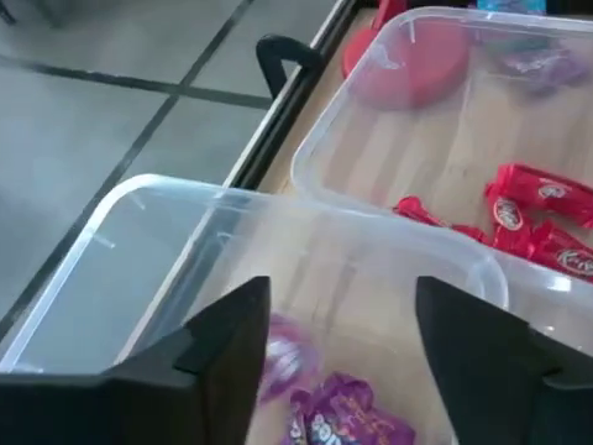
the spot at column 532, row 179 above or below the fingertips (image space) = above
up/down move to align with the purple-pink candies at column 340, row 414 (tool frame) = down: 18.3 cm
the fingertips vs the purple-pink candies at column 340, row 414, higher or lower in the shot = higher
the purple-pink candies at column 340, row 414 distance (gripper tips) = 23.0 cm
